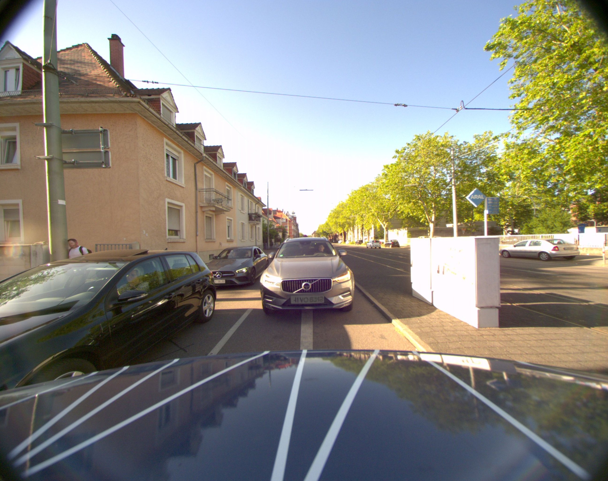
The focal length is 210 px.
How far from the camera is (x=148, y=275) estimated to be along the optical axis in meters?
3.05

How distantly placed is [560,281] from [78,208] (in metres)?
18.5

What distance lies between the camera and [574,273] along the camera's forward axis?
8611mm

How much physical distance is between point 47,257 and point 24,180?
699 cm

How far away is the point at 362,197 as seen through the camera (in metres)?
44.2

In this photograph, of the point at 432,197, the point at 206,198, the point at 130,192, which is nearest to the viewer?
the point at 130,192

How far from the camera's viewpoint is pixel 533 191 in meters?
36.1

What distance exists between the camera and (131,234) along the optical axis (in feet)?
30.4

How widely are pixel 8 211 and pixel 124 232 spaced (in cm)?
535

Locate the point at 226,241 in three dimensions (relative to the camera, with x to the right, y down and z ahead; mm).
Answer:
(-7089, -144, 19136)

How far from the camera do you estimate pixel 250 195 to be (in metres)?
25.9

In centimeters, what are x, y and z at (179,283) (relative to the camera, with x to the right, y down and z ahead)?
(-235, 76, 401)

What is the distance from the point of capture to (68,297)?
10.4 ft

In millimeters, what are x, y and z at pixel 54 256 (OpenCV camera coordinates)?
(-6796, 357, 5787)

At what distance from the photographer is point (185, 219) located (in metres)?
12.8

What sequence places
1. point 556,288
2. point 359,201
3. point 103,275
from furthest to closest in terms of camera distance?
point 359,201 → point 556,288 → point 103,275

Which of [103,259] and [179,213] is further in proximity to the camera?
[179,213]

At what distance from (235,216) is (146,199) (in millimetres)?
12062

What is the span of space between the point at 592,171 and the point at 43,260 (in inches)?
1050

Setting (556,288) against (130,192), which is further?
(130,192)

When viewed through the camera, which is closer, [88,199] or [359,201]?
[88,199]

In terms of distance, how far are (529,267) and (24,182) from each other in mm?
24074

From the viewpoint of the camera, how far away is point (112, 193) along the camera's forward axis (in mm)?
9201
